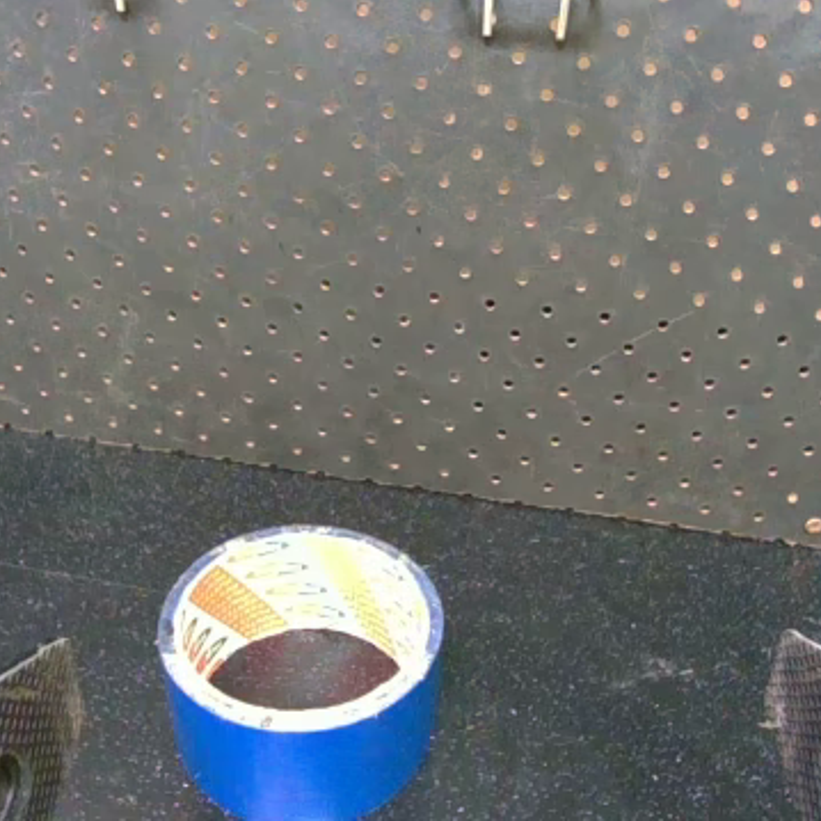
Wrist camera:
Would you say the tape roll at column 321, row 762 is left or right of the gripper?
Looks like left.
Would you say the pegboard at column 700, row 270 is left or right of the gripper?
Looks like right.
if the hand moves 160 millimetres straight ahead, does it still fall short of the tape roll at column 321, row 762
Reply YES or NO.
NO.
How far to go forward till I'm level with the pegboard at column 700, row 270? I need it in millimetres.
Roughly 239 millimetres.
